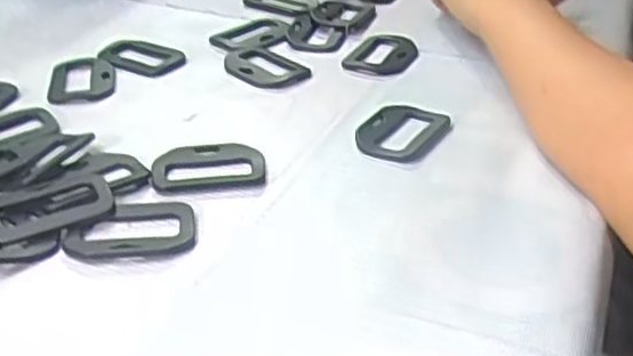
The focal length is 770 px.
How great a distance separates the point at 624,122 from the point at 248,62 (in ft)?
0.833

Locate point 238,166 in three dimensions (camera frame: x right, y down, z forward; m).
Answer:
(-0.043, -0.007, 0.420)

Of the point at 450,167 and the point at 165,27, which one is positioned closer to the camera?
the point at 450,167

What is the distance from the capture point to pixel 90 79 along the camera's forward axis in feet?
1.678

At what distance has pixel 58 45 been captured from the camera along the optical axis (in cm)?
56.9

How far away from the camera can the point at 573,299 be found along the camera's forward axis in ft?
1.101

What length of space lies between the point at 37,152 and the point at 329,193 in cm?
16.8

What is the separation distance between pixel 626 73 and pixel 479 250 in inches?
5.24

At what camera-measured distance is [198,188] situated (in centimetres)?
40.4

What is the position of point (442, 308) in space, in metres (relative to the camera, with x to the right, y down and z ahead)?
(0.053, 0.055, 0.327)

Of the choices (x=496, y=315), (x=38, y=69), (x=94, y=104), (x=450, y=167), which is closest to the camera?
(x=496, y=315)

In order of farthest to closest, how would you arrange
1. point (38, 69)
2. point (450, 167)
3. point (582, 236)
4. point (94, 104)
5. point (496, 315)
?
1. point (38, 69)
2. point (94, 104)
3. point (450, 167)
4. point (582, 236)
5. point (496, 315)

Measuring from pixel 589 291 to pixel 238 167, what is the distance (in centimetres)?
18.8

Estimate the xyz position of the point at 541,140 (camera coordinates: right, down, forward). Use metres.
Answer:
(0.121, -0.020, 0.422)

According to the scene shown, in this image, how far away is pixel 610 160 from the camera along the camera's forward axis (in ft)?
1.226

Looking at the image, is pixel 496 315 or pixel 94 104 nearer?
pixel 496 315

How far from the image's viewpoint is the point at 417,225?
378mm

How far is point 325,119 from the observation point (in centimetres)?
46.9

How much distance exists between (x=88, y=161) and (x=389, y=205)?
16.5cm

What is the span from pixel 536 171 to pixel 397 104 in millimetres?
100

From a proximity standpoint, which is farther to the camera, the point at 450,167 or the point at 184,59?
the point at 184,59

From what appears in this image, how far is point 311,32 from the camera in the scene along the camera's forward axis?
57.3 cm

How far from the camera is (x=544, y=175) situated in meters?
0.417
